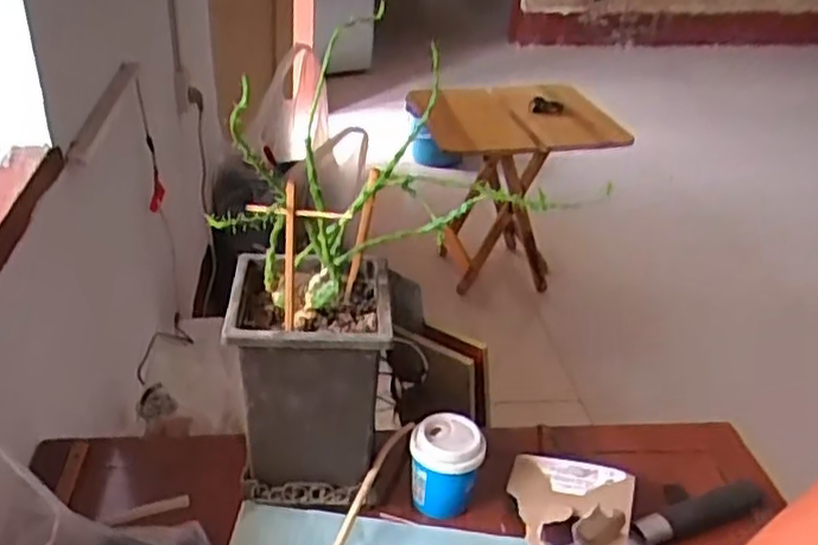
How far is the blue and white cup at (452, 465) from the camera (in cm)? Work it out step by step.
Endpoints: (446, 412), (446, 519)
True size ≈ 9.1 cm
Size in the image = 519 - 412 = 107 px
Focal length ≈ 770 px
Depth = focal length × true size / size in the image = 770 × 9.1 / 107 = 65.5 cm
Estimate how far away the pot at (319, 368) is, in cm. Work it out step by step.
Endpoints: (262, 254), (262, 503)
True size ≈ 20.8 cm
Size in the image = 503 - 254 = 249 px
Depth = focal length × true size / size in the image = 770 × 20.8 / 249 = 64.3 cm
